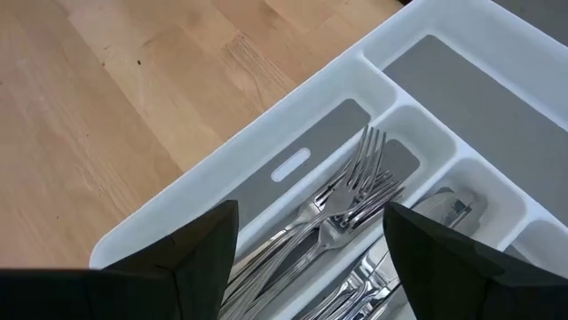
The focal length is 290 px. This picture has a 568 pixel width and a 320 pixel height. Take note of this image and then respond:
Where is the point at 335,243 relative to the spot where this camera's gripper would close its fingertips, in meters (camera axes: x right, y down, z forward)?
(0.029, 0.045, 0.113)

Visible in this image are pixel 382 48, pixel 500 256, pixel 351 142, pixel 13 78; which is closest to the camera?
pixel 500 256

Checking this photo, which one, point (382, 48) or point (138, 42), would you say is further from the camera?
point (138, 42)

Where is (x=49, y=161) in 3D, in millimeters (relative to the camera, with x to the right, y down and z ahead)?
(-229, 0, 274)

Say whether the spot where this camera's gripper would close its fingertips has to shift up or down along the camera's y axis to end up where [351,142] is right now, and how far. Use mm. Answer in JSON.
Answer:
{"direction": "up", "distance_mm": 33}

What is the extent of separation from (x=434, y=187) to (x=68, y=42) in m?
0.409

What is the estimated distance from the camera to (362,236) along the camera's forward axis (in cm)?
20.8

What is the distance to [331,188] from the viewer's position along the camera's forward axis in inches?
9.15

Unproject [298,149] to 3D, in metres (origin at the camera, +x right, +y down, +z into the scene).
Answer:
(0.012, -0.011, 0.262)

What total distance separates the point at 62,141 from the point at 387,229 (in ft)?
1.038

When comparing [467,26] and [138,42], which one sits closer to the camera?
[467,26]

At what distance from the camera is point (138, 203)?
25.6cm

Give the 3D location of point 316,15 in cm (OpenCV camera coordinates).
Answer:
(3.5, -16.3, 31.9)

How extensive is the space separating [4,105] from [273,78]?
0.285m

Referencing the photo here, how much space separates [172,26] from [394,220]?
33.2cm

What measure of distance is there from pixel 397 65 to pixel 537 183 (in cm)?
16.0

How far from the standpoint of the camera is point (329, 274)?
0.655 ft

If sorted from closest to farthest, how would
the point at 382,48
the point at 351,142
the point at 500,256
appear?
the point at 500,256, the point at 351,142, the point at 382,48

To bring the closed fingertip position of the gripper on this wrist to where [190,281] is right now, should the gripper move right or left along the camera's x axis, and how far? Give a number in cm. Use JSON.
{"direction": "left", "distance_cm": 3.2}

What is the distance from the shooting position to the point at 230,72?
0.299 m

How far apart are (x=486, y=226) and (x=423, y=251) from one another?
178 mm

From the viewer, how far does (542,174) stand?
0.242 metres

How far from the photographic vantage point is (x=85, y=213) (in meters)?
0.255

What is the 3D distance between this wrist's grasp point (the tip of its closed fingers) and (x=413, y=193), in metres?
0.128

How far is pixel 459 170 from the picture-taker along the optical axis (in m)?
0.218

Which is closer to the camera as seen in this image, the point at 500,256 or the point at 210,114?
the point at 500,256

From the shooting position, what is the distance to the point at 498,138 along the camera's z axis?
0.836 feet
